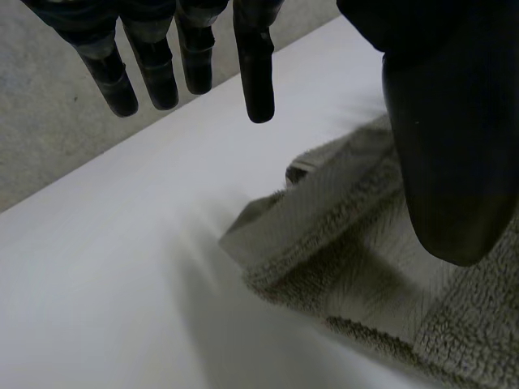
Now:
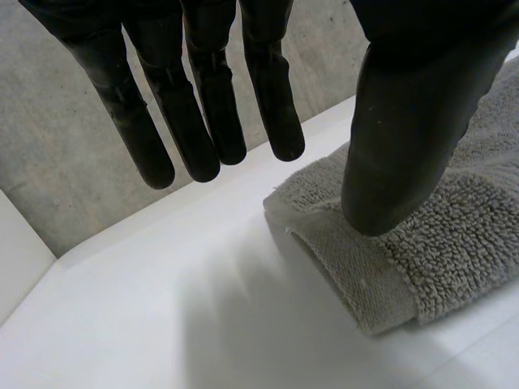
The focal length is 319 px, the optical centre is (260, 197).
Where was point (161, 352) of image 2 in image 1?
out of view
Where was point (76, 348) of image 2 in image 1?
out of view
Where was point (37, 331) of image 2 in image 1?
out of view
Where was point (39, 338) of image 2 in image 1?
out of view
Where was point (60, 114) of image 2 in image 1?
out of view
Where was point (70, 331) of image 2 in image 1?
out of view
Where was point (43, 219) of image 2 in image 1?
out of view
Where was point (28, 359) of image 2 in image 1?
out of view
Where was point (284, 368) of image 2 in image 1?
out of view
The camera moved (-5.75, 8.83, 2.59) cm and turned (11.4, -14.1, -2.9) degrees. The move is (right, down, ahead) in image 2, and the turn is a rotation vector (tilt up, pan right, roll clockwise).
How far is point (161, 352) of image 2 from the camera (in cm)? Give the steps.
Same point in image 1: out of view, so can't triangulate
Depth by eye ~ 18.7 cm
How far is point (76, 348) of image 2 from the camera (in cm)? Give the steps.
Same point in image 1: out of view, so can't triangulate
Depth by eye ~ 23.7 cm
